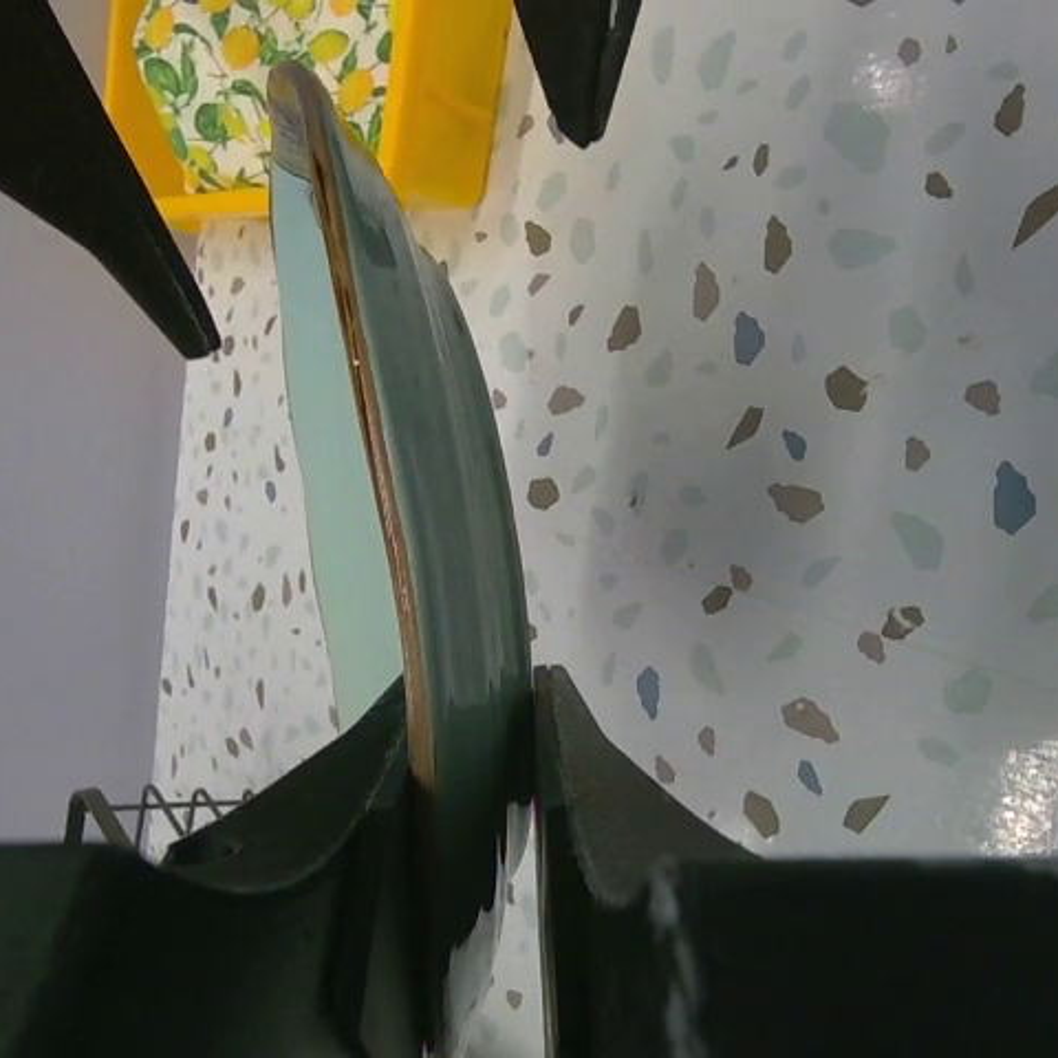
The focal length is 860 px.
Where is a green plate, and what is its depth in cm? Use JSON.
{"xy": [415, 549], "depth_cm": 9.7}
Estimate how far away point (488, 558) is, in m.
0.120
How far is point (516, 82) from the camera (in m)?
0.382
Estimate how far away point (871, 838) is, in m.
0.267
